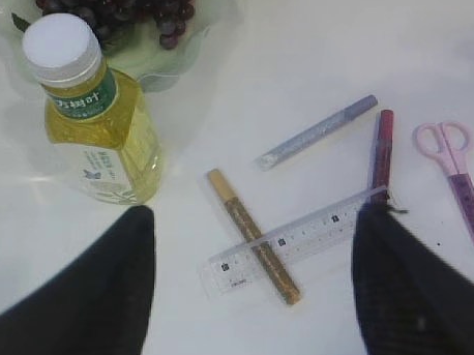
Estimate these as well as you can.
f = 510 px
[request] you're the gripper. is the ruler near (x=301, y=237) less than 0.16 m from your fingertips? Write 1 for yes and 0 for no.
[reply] 0
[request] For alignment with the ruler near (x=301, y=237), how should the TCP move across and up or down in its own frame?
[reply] 0.044 m right; 0.190 m down
